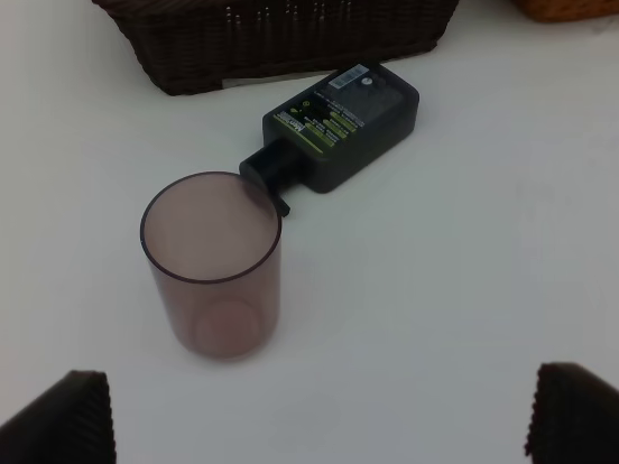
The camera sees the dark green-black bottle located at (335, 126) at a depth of 0.46m.
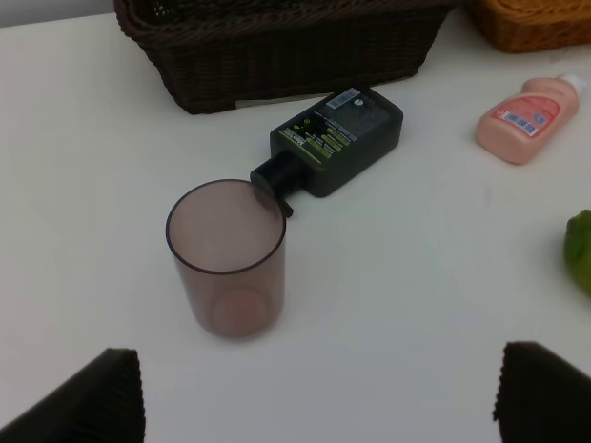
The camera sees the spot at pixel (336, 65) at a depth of 0.52m.
